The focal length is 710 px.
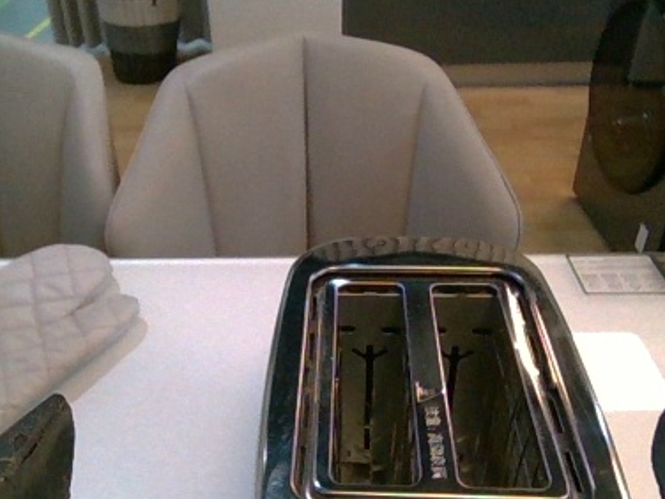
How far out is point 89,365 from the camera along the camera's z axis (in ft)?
2.011

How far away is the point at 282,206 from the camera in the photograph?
90.3 centimetres

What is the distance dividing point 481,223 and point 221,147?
12.89 inches

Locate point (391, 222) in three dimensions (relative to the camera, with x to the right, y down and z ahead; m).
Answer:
(0.076, -0.035, 0.914)

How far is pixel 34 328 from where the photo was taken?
613 mm

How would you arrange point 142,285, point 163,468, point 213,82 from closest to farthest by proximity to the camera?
1. point 163,468
2. point 142,285
3. point 213,82

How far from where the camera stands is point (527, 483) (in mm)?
324

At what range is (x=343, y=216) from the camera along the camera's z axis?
91.3 cm

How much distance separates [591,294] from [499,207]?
0.543 ft

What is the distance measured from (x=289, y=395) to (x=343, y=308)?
0.298ft

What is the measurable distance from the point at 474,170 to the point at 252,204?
277 mm

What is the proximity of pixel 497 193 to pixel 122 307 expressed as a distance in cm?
44.8

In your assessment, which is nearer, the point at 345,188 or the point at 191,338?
the point at 191,338

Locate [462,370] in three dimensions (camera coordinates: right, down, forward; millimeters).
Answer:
(79, 74, 430)

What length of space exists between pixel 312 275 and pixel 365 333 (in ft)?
0.149

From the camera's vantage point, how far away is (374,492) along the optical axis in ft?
0.891

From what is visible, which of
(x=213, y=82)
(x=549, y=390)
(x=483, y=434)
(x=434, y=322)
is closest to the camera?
(x=549, y=390)

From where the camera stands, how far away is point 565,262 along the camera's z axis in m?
0.761

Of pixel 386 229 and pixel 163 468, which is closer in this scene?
pixel 163 468

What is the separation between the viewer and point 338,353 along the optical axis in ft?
1.198

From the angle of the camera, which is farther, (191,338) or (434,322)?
(191,338)

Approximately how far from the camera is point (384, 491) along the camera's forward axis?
0.895 ft

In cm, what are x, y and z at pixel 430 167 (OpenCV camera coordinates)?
(12.1, -10.1, 88.0)
